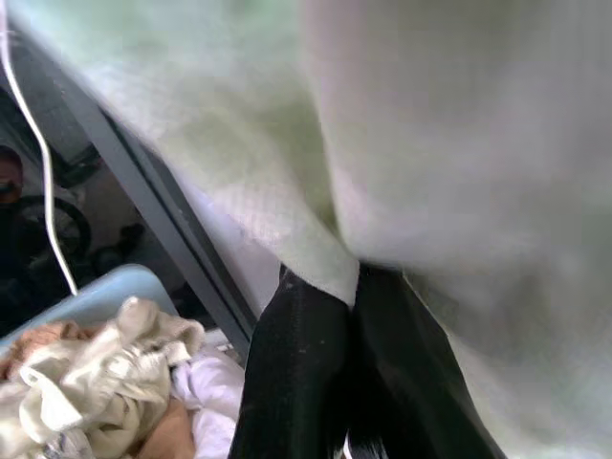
How much farther away does the surface at (479, 330) sit than the surface at (360, 320)? Use centimeters. Roughly is fine. 3 cm
Relative to the camera, is the surface at (89, 349) nearer than the surface at (558, 65)? Answer yes or no. no
please estimate depth for the surface at (126, 387)
Use centimeters. Roughly is fine. 30 cm
Tell me the distance between the camera and the surface at (179, 194). Use centimeters. Roughly is fine. 73 cm
Is the gap between the camera and the surface at (220, 404) smaller than 52 cm? Answer yes or no. yes
how far is the surface at (126, 387) from the surface at (558, 65) in real life
Use centimeters. Roughly is fine. 34 cm
